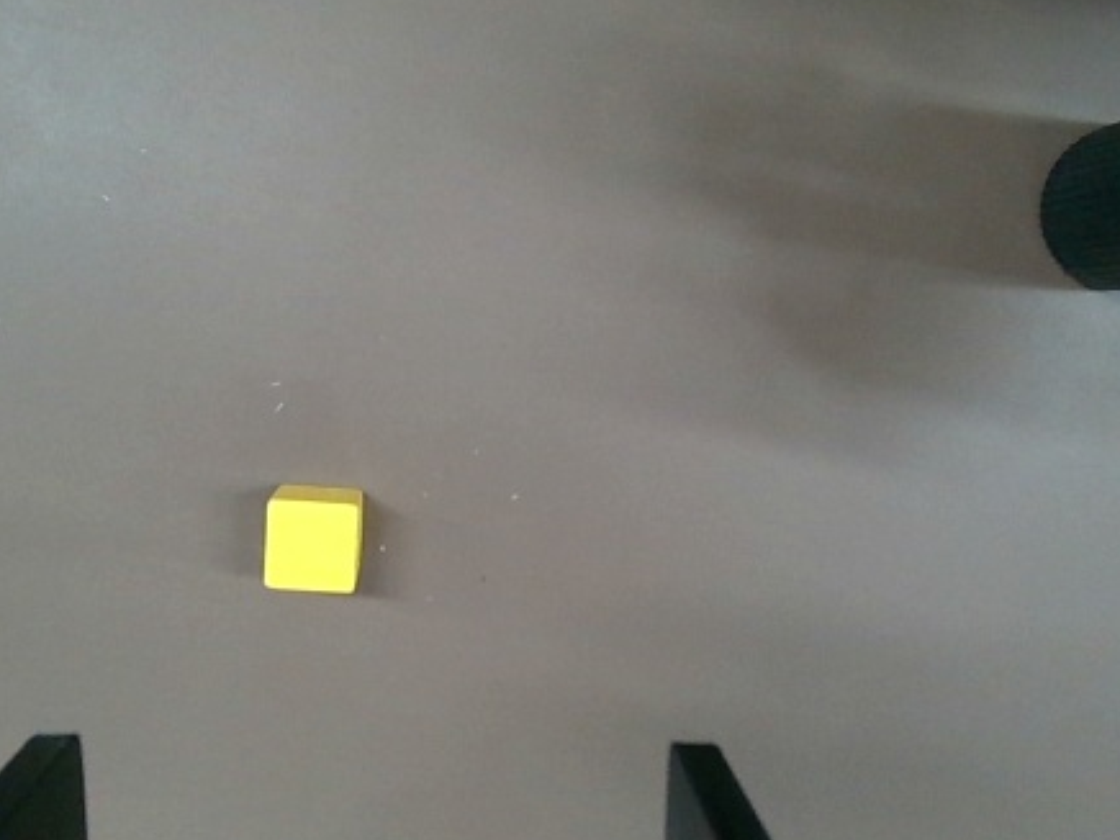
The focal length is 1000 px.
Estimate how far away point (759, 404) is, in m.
0.582
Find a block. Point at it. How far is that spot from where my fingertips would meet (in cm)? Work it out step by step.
Where the fingertips would meet: at (385, 766), depth ≈ 16.4 cm
Block: at (312, 540), depth ≈ 53.7 cm
Forward = object depth - fingertip depth = 53.7 - 16.4 = 37.3 cm
Right of the fingertips ≈ -6.4 cm
Down from the fingertips ≈ 1.4 cm
Distance = sqrt(forward^2 + right^2 + down^2) = sqrt(37.3^2 + (-6.4)^2 + 1.4^2) = 37.9 cm
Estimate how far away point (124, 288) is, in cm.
57.3
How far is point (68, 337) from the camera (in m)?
0.576
